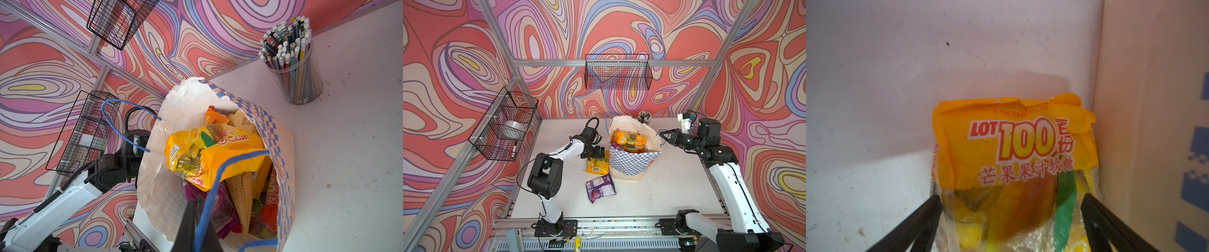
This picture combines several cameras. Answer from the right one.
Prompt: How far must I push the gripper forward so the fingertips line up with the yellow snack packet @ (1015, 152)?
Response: 1.4 cm

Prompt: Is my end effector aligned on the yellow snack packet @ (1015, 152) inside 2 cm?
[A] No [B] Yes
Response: A

